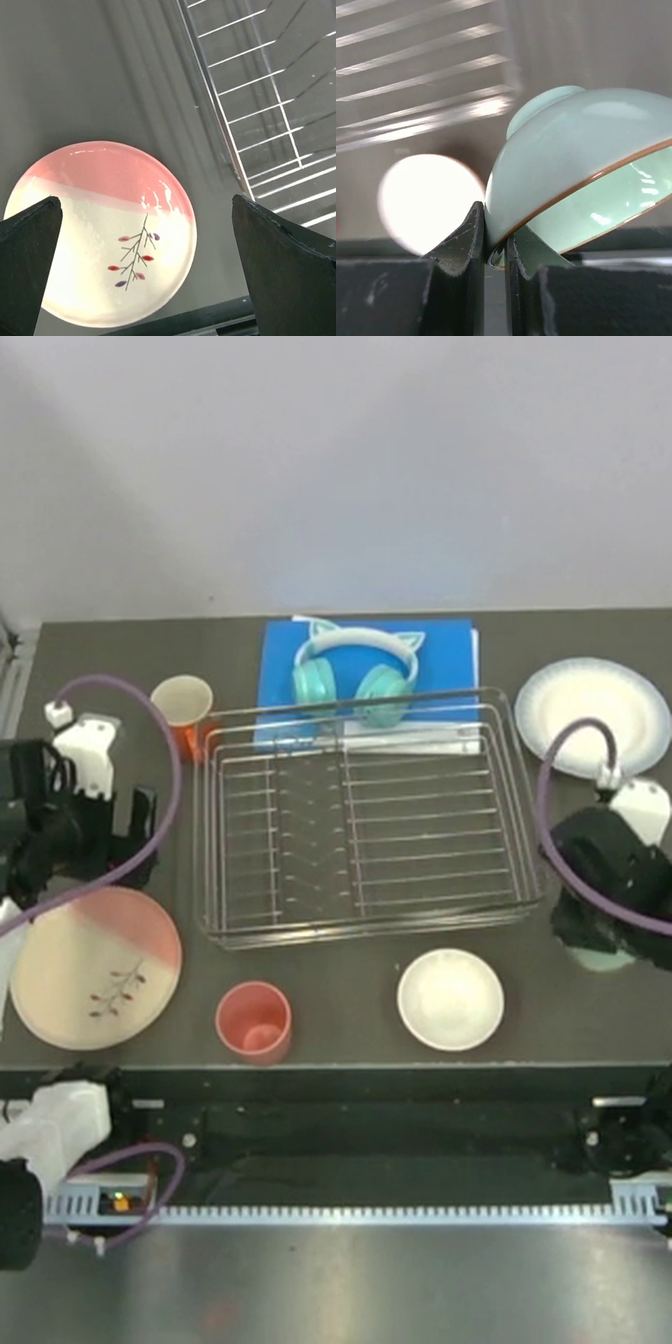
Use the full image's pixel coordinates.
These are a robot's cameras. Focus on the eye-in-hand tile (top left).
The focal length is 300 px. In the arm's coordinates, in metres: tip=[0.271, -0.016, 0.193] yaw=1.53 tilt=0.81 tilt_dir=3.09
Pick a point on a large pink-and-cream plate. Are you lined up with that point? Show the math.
Large pink-and-cream plate: at (102, 233)
Going straight down, the gripper lands at: (145, 172)
Error right in the image: about -0.047 m
Error up in the image: about -0.067 m
Image right, in the arm's axes = (cos(yaw), sin(yaw)) = (cos(1.53), sin(1.53)) = (0.041, 0.999)
Image up, in the arm's axes = (-sin(yaw), cos(yaw)) = (-0.999, 0.041)
Move = error right * image right + error up * image up = -0.047 * (0.041, 0.999) + (-0.067) * (-0.999, 0.041) = (0.065, -0.050) m
Goal = tip + move = (0.271, -0.016) + (0.065, -0.050) = (0.336, -0.066) m
Distance to move = sqrt(0.065^2 + (-0.050)^2) = 0.082 m
Lined up (within 0.02 m)? 0.082 >= 0.02, so no
